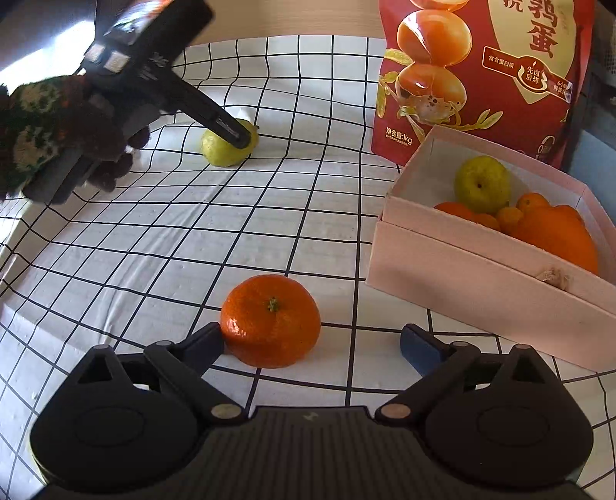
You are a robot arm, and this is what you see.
distance camera to pixel column 196, row 272 ... 195 mm
camera-to-pixel column 196, row 249 distance ... 214 mm
pixel column 355, row 141 depth (from camera) ... 355 mm
